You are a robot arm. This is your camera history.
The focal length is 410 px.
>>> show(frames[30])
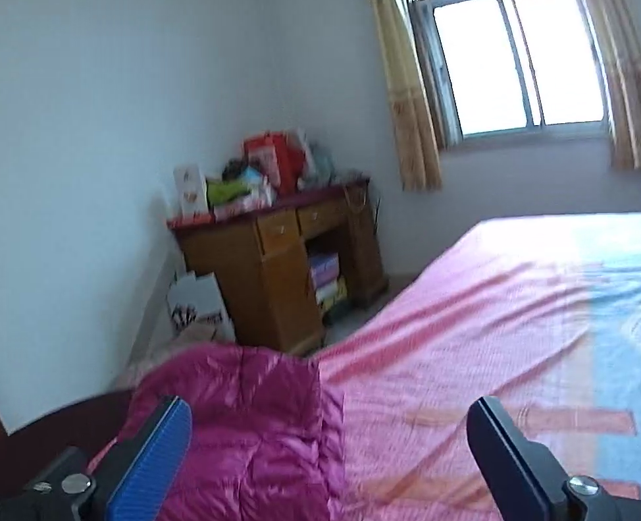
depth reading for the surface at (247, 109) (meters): 2.48
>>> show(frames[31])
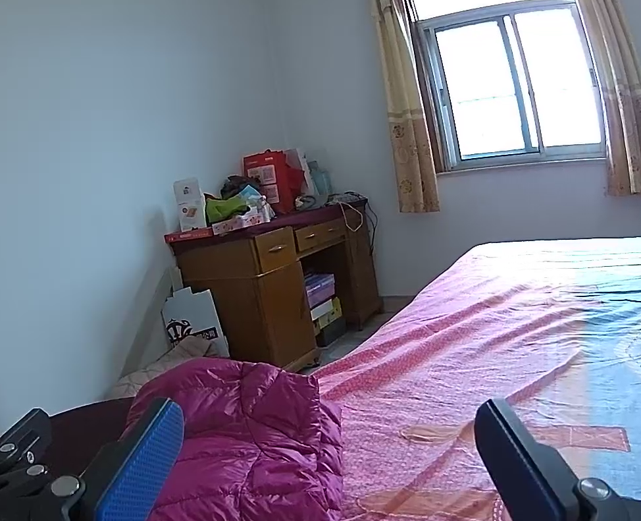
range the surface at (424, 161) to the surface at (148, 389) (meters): 2.07
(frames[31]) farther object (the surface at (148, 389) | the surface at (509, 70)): surface at (509, 70)
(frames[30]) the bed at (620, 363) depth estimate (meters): 0.42
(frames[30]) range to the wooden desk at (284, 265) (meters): 1.85
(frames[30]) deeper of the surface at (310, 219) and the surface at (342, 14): surface at (342, 14)
